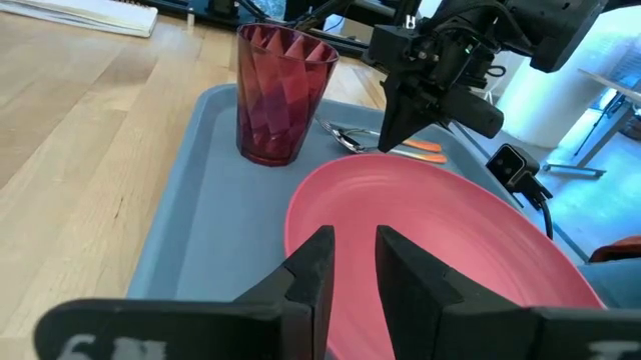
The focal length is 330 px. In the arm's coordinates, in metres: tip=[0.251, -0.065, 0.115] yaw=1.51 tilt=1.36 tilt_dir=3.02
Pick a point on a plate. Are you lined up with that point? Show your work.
Plate: at (368, 190)
Spot straight below the gripper: below the picture
Gap right in the picture ~ 0.064 m
Gap up in the picture ~ 0.194 m
Picture right, in the arm's axes = (cos(yaw), sin(yaw)) = (cos(1.51), sin(1.51)) = (0.061, 0.998)
Picture up, in the arm's axes = (-sin(yaw), cos(yaw)) = (-0.998, 0.061)
Move = gap right * picture right + gap up * picture up = 0.064 * (0.061, 0.998) + 0.194 * (-0.998, 0.061) = (-0.190, 0.076) m
Target = tip + move = (0.251, -0.065) + (-0.190, 0.076) = (0.061, 0.011) m
Length of the move = sqrt((-0.190)**2 + 0.076**2) = 0.205 m
Lined up (within 0.02 m)? 0.205 >= 0.02, so no
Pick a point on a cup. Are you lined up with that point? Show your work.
Cup: at (287, 60)
Spot straight below the gripper: below the picture
Gap right in the picture ~ -0.044 m
Gap up in the picture ~ 0.191 m
Picture right, in the arm's axes = (cos(yaw), sin(yaw)) = (cos(1.51), sin(1.51)) = (0.061, 0.998)
Picture up, in the arm's axes = (-sin(yaw), cos(yaw)) = (-0.998, 0.061)
Move = gap right * picture right + gap up * picture up = -0.044 * (0.061, 0.998) + 0.191 * (-0.998, 0.061) = (-0.193, -0.032) m
Target = tip + move = (0.251, -0.065) + (-0.193, -0.032) = (0.058, -0.097) m
Length of the move = sqrt((-0.193)**2 + (-0.032)**2) = 0.196 m
Lined up (within 0.02 m)? 0.196 >= 0.02, so no
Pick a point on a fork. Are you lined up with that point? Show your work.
Fork: at (424, 145)
Spot straight below the gripper: below the picture
Gap right in the picture ~ 0.162 m
Gap up in the picture ~ 0.335 m
Picture right, in the arm's axes = (cos(yaw), sin(yaw)) = (cos(1.51), sin(1.51)) = (0.061, 0.998)
Picture up, in the arm's axes = (-sin(yaw), cos(yaw)) = (-0.998, 0.061)
Move = gap right * picture right + gap up * picture up = 0.162 * (0.061, 0.998) + 0.335 * (-0.998, 0.061) = (-0.324, 0.182) m
Target = tip + move = (0.251, -0.065) + (-0.324, 0.182) = (-0.073, 0.117) m
Length of the move = sqrt((-0.324)**2 + 0.182**2) = 0.372 m
Lined up (within 0.02 m)? 0.372 >= 0.02, so no
